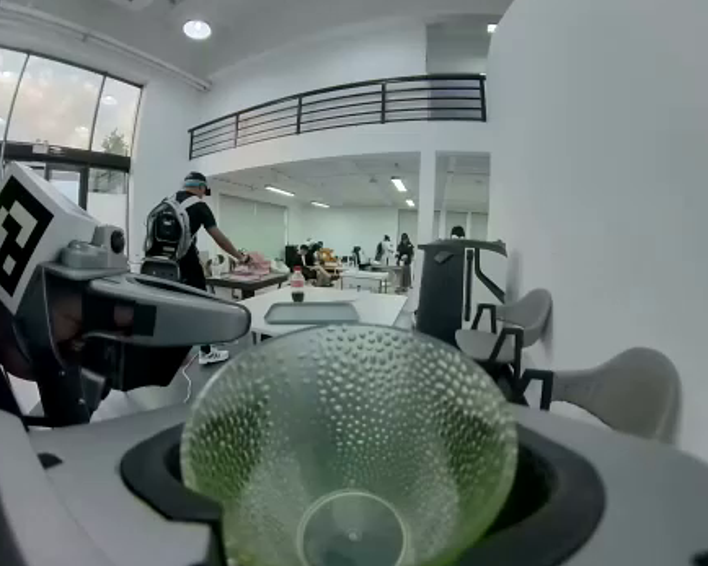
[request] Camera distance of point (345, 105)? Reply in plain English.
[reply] Along the camera's viewing axis, point (345, 105) is 3.63 m out.
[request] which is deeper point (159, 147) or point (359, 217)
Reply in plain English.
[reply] Measured from the camera, the farther of point (159, 147) and point (359, 217) is point (359, 217).
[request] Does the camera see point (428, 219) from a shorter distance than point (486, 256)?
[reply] nope
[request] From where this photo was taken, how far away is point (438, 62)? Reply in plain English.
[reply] From where the picture was taken, point (438, 62) is about 3.23 m away.
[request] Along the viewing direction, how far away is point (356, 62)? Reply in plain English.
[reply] Point (356, 62) sits 3.44 m from the camera.
